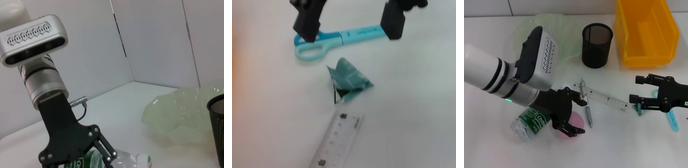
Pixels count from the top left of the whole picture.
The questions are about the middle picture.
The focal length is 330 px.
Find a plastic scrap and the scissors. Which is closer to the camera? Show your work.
Plastic scrap: pixel (348, 83), depth ~ 32.9 cm
Scissors: pixel (339, 37), depth ~ 37.9 cm
Depths: 32.9 < 37.9
Closer: plastic scrap
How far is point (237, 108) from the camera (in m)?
0.33
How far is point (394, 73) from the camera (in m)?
0.34
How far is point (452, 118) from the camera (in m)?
0.30
